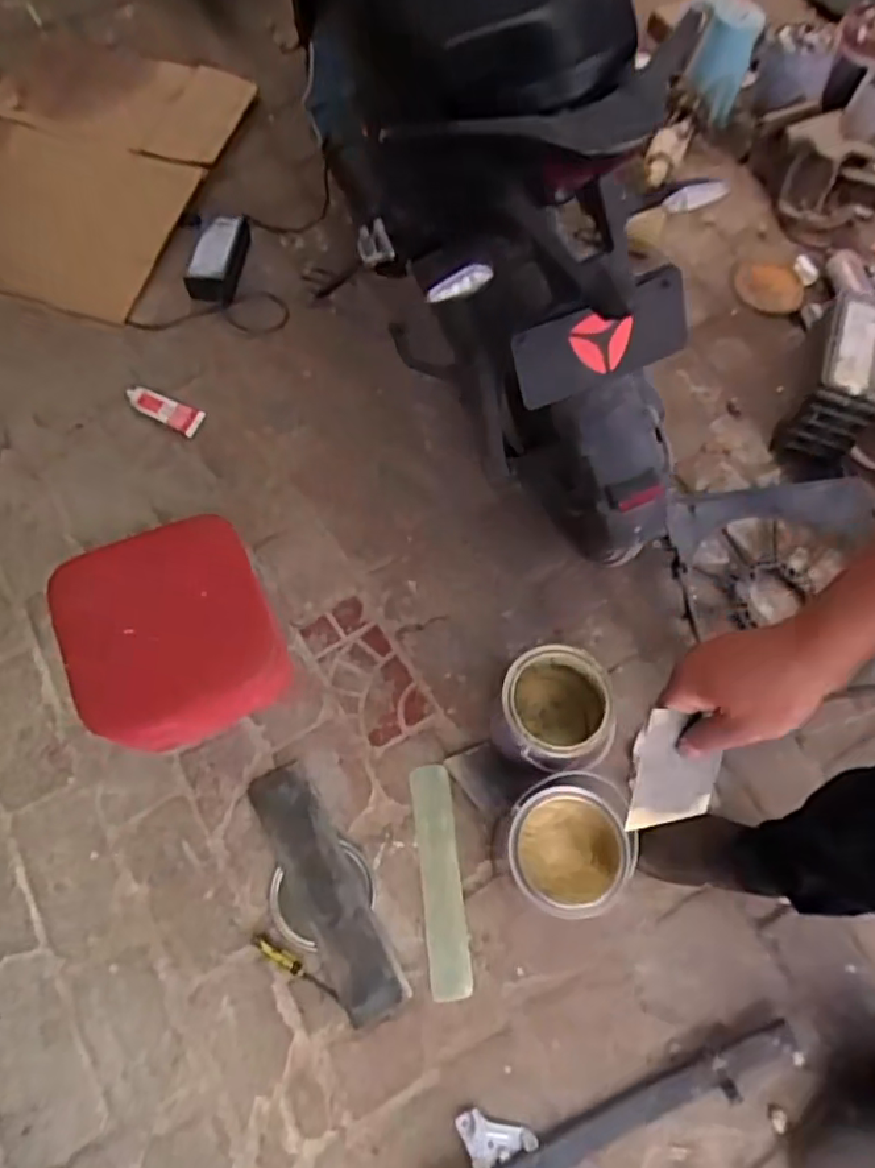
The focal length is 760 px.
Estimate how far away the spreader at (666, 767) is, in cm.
59.4
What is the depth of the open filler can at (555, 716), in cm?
111.5
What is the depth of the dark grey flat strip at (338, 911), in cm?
107.3
